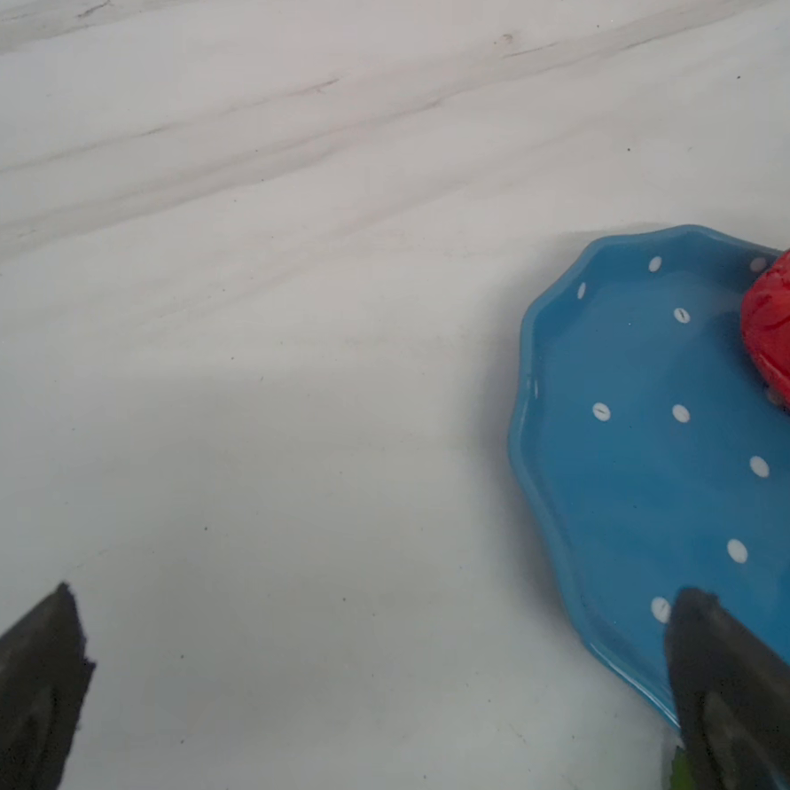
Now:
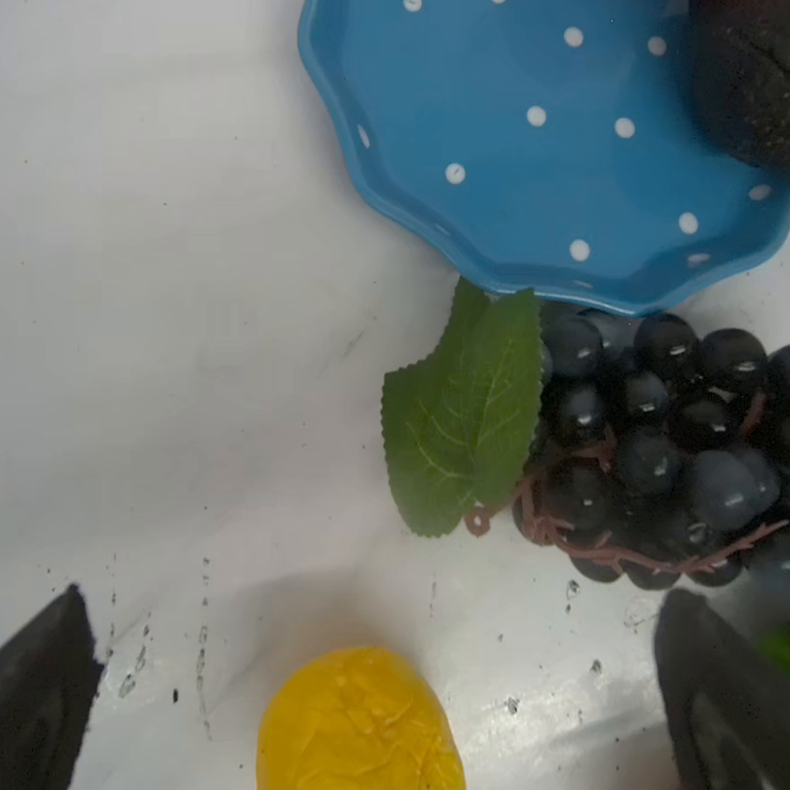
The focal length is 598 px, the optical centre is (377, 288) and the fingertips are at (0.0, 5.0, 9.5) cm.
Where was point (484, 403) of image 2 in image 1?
out of view
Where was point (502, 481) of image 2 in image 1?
out of view
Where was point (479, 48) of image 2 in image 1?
[669, 465]
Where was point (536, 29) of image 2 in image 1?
[723, 454]
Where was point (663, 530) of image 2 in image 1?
out of view
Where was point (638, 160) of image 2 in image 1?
out of view
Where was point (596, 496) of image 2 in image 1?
out of view
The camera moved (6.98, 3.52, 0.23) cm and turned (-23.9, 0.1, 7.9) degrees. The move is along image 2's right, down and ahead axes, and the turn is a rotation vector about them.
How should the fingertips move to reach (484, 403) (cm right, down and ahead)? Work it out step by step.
Same point in image 1: out of view, so can't triangulate
Depth by eye ≈ 16.5 cm
Right of the camera ≈ 2.9 cm
Down from the camera ≈ 3.0 cm
Offset = (right, down, depth) − fingertips = (2.9, 3.0, 16.5) − (0.0, 5.0, 9.5) = (2.9, -2.0, 7.0) cm
Between the fingers? no
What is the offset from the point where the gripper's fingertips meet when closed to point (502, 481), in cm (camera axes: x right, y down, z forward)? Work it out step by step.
Same point in image 1: out of view, so can't triangulate
Depth by eye ≈ 14.8 cm
Right of the camera ≈ 3.1 cm
Down from the camera ≈ 4.5 cm
Offset = (right, down, depth) − fingertips = (3.1, 4.5, 14.8) − (0.0, 5.0, 9.5) = (3.1, -0.5, 5.3) cm
Between the fingers? no
